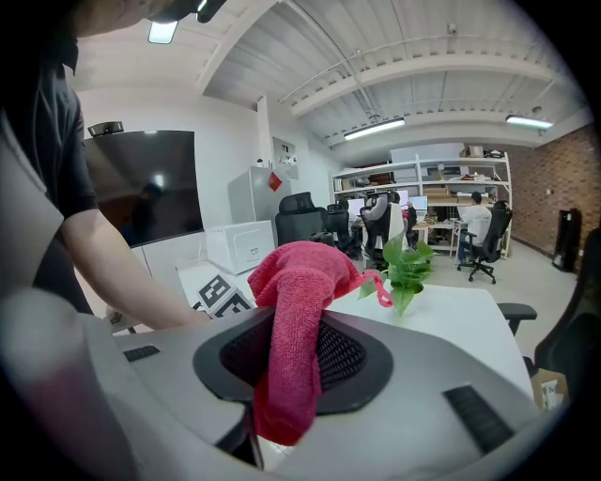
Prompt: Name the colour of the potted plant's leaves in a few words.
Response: Bright green

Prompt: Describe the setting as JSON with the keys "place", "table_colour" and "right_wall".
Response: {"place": "office or workshop", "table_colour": "white", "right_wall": "brick"}

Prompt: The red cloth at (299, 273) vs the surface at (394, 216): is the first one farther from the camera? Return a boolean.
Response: false

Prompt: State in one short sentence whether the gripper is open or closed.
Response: The gripper is closed on a piece of fabric.

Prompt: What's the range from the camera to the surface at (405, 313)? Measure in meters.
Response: 0.32

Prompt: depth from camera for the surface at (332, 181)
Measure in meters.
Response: 3.11

